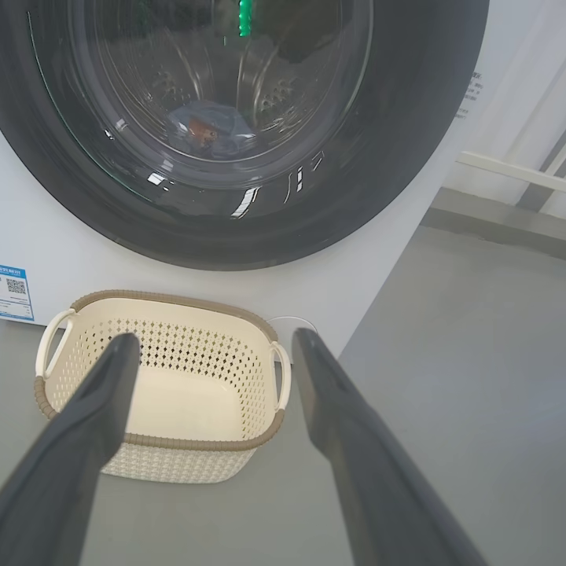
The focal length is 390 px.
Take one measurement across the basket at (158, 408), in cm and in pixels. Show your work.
Physical size: about 22.3 cm
Edge pixels: (148, 479), (174, 296)
Apparent size = sqrt((174 - 148)^2 + (479 - 296)^2) = 185 px
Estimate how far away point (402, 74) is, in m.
0.35
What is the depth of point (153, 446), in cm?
35.4
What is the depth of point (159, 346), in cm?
56.2
